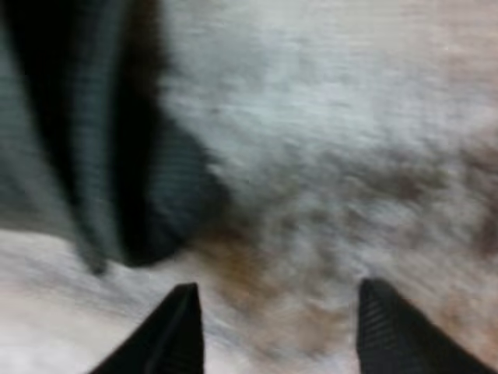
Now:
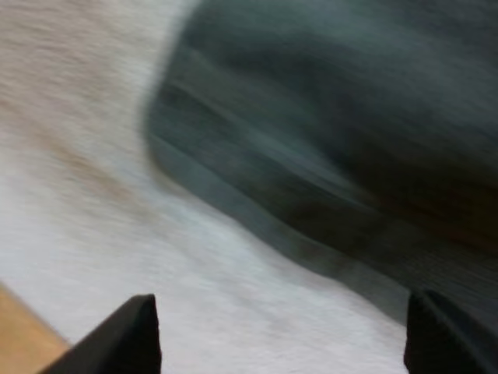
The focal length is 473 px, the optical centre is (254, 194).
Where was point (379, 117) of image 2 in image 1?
out of view
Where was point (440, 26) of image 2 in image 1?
out of view
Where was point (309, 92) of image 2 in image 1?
out of view
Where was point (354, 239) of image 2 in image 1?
out of view
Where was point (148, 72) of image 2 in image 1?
out of view
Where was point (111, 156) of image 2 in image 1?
out of view
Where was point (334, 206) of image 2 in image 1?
out of view
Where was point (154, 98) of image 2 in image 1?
out of view
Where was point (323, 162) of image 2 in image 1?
out of view
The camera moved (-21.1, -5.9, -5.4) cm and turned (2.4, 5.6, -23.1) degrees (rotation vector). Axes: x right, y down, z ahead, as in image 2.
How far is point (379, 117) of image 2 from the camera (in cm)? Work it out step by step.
In image 1: out of view, so can't triangulate
Estimated depth ≈ 22.8 cm
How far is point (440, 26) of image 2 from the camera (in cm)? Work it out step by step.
In image 1: out of view, so can't triangulate
Estimated depth ≈ 21.4 cm
